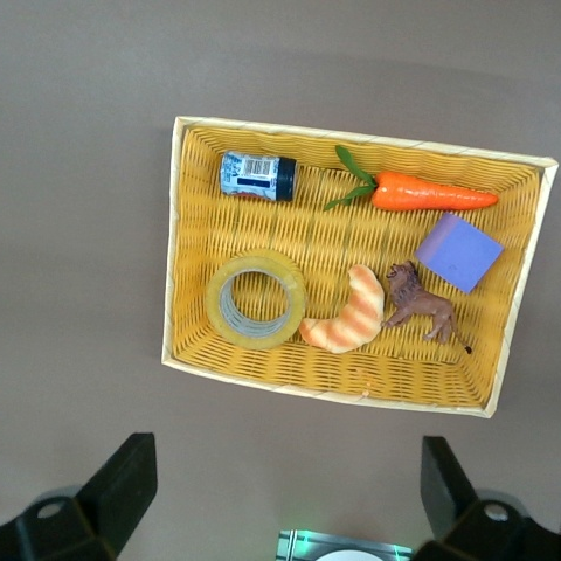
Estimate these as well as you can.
To slide the tape near [251, 333] toward the croissant near [341, 333], which way should I push it, left or right, from the camera's view? -> right
In a mirror-image copy of this photo, is the tape near [251, 333] to the right or left of the croissant near [341, 333]? -> right
